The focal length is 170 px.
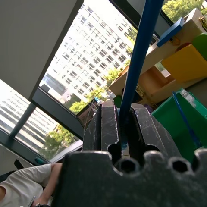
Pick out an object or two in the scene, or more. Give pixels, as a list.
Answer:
- cable (138, 65)

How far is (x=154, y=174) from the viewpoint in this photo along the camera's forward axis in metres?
0.05

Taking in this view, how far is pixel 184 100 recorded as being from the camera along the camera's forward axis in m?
0.31

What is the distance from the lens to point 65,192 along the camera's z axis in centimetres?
5.0

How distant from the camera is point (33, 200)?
3.446ft

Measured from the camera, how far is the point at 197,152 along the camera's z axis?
0.198ft

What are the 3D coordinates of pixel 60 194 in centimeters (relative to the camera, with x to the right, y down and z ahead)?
(-1.2, 2.7, 5.0)

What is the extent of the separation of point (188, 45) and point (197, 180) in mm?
377

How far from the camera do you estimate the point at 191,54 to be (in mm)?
373

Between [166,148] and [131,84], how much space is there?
0.03m

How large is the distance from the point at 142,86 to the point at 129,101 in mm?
447

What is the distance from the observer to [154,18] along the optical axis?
0.07 m

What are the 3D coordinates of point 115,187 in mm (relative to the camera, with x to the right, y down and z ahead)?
(4, 25, 51)

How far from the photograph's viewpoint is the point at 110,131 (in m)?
0.07

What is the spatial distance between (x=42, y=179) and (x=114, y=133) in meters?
1.28

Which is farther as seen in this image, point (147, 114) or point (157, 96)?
point (157, 96)

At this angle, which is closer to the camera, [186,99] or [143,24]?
[143,24]
